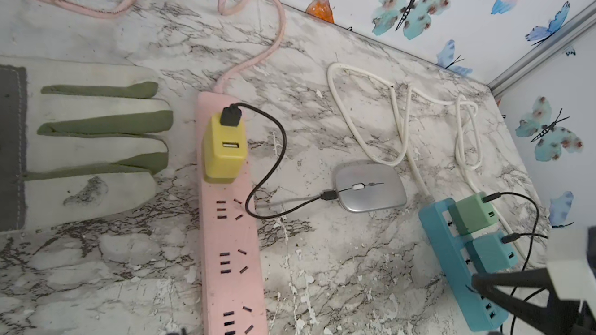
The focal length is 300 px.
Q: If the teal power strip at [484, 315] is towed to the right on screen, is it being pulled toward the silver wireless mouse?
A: no
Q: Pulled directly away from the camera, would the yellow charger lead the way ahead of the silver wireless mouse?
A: no
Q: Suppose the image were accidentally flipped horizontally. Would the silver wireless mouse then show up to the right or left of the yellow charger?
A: left
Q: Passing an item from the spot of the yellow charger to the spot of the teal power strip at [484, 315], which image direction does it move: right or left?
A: right
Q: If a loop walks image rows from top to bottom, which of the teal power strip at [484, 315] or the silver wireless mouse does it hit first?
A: the silver wireless mouse
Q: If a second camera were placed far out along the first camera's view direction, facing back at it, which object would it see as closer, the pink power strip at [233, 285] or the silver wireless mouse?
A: the silver wireless mouse
